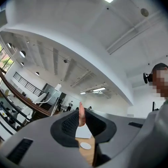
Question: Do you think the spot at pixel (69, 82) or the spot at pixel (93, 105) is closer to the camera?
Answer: The spot at pixel (93, 105) is closest.

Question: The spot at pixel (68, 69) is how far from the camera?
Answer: 4.01 metres from the camera.

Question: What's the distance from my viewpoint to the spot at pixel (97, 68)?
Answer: 1.09 metres or so.

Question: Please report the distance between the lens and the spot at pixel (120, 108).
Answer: 2.79 metres or so.

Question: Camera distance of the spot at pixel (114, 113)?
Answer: Depth: 2.95 metres.

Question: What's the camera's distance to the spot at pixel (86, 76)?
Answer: Close to 3.81 metres.

